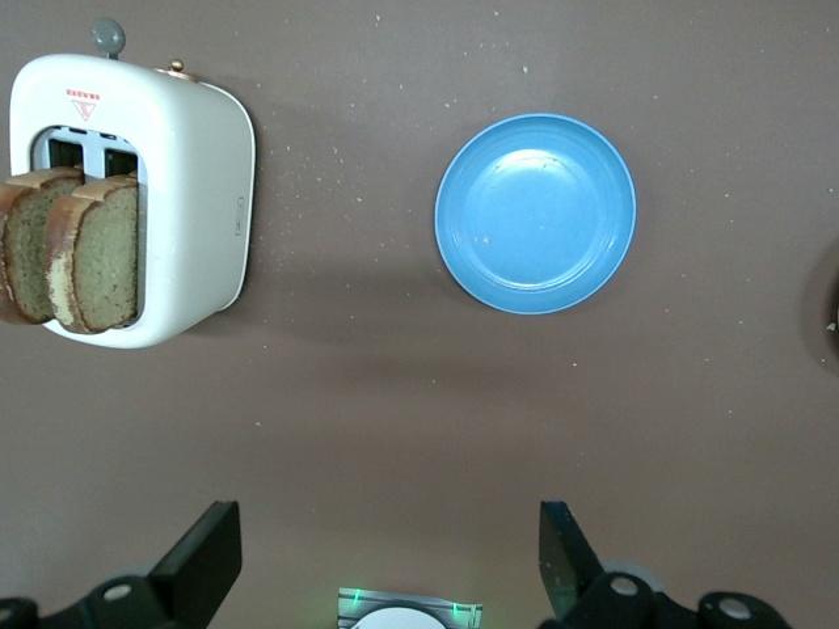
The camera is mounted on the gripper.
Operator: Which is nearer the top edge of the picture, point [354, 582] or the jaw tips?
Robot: the jaw tips
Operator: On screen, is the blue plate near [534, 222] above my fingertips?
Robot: yes
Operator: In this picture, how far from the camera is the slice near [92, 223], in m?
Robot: 0.333 m
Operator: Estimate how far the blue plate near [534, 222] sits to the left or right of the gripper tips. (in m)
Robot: right by 0.123 m
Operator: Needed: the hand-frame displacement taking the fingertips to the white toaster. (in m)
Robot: left by 0.212 m, up by 0.190 m, forward by 0.213 m
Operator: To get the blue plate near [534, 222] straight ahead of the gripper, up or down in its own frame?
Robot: up
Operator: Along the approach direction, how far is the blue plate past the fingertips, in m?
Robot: 0.371 m
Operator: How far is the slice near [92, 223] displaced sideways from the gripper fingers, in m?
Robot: left by 0.209 m
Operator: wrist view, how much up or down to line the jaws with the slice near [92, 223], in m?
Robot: up by 0.111 m
